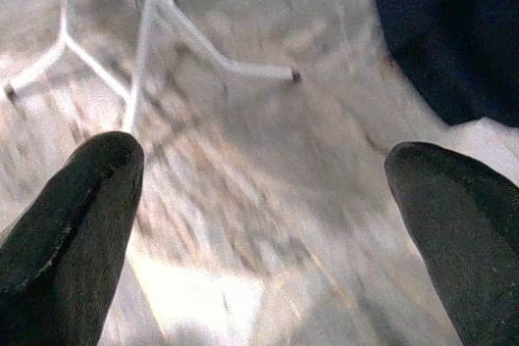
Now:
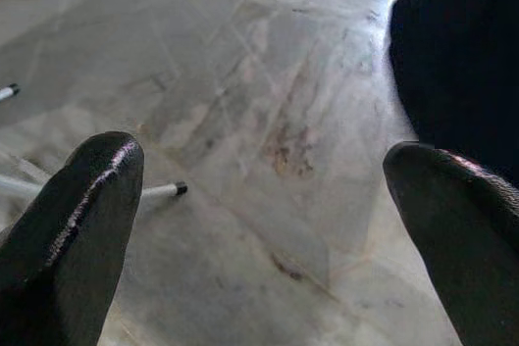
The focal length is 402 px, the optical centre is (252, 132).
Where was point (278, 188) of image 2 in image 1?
[380, 87]
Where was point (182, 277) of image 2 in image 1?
[288, 137]
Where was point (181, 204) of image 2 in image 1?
[293, 88]
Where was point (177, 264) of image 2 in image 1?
[285, 127]
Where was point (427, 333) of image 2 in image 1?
hidden
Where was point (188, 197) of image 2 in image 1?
[301, 84]
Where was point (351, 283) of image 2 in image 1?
hidden
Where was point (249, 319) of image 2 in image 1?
[339, 174]
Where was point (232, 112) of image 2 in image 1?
[347, 26]
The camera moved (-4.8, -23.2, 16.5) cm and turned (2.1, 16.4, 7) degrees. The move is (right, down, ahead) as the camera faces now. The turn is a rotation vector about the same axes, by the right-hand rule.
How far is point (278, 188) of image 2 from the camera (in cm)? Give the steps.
Same point in image 1: (380, 87)
Lens distortion: small
Without the rotation = (380, 87) rotated by (-2.1, -16.4, -7) degrees = (256, 96)
Disparity in y = 96 - 188 = -92 px
Pixels from centre = 96 - 132 = -36 px
Depth = (focal length * move down - pixels from centre * move ahead) / disparity = (402 * (-23.2) - (-36) * 16.5) / (-92) = (-9326.4 - (-594)) / (-92) = -8732.4 / (-92) = 94.9 cm
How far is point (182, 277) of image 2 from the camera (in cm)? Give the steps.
Same point in image 1: (288, 137)
Lens distortion: small
Without the rotation = (288, 137) rotated by (-2.1, -16.4, -7) degrees = (173, 155)
Disparity in y = 155 - 277 = -122 px
Pixels from centre = 155 - 132 = 23 px
Depth = (focal length * move down - pixels from centre * move ahead) / disparity = (402 * (-23.2) - 23 * 16.5) / (-122) = (-9326.4 - 379.5) / (-122) = -9705.9 / (-122) = 79.6 cm
